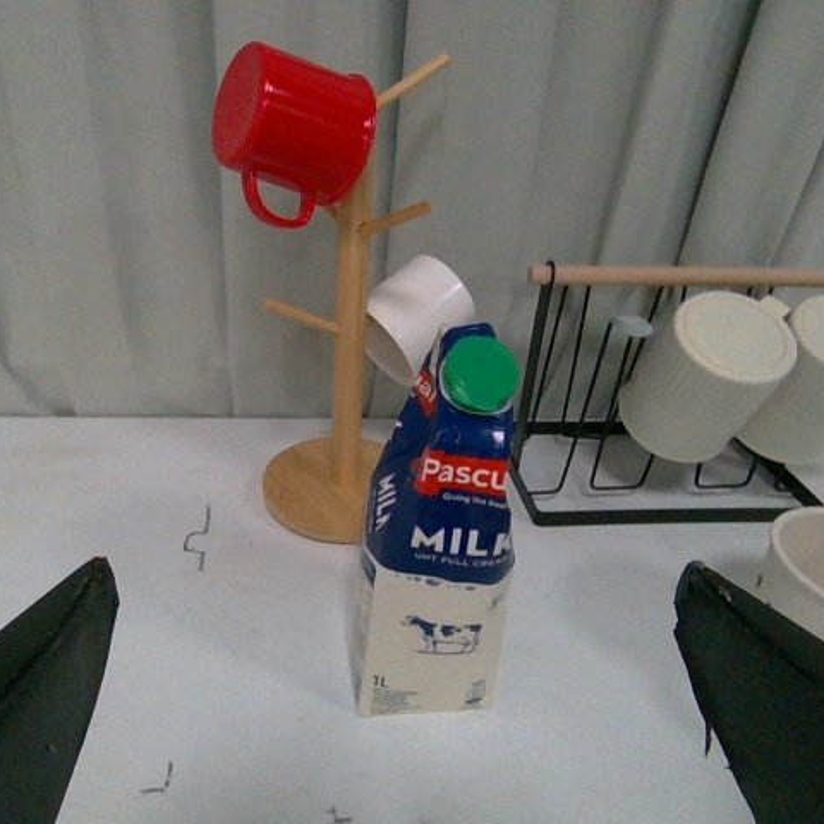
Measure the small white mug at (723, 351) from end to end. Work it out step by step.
Actual span ≈ 12.6 cm
Edges: (642, 446), (769, 299)
Span in pixels = √((769 − 642)² + (446 − 299)²) = 194 px
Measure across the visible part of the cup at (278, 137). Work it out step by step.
Actual span ≈ 9.0 cm
Edges: (213, 116), (365, 166)
Span in pixels = √((365 − 213)² + (166 − 116)²) = 160 px
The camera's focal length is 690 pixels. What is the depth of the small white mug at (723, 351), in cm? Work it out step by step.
Depth = focal length × actual span / span in pixels = 690 × 12.6 / 194 = 44.8 cm
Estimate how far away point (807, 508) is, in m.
0.392
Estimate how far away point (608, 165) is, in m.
0.505
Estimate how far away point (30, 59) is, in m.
0.441
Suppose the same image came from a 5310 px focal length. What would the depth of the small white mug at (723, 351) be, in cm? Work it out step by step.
Depth = focal length × actual span / span in pixels = 5310 × 12.6 / 194 = 344.9 cm
